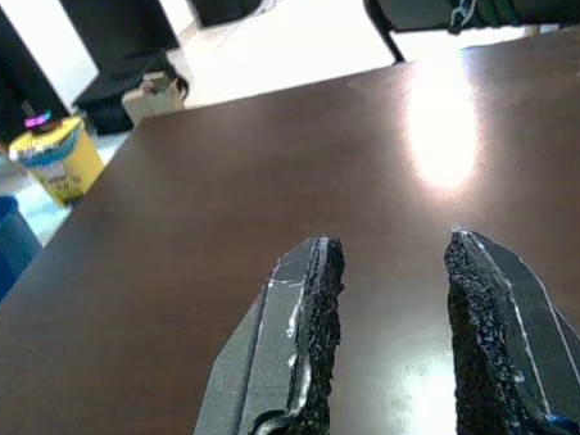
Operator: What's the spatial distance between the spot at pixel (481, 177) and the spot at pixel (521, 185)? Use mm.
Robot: 30 mm
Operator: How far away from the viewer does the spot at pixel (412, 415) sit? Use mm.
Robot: 260 mm
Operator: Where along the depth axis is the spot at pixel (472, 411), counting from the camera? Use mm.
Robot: 83 mm
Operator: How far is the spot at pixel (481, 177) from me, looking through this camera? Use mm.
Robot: 380 mm
